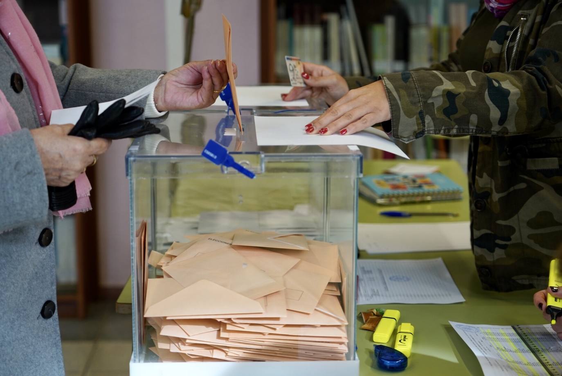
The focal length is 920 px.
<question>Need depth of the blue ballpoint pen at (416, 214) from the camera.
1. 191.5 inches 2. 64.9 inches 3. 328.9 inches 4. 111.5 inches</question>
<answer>2. 64.9 inches</answer>
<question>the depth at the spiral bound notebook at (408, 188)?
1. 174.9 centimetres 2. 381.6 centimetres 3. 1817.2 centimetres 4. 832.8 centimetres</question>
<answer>1. 174.9 centimetres</answer>
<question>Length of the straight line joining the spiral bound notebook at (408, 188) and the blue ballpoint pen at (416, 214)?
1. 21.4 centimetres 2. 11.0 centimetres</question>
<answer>2. 11.0 centimetres</answer>
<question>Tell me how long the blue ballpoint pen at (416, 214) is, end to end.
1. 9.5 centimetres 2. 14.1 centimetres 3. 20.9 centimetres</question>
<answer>2. 14.1 centimetres</answer>
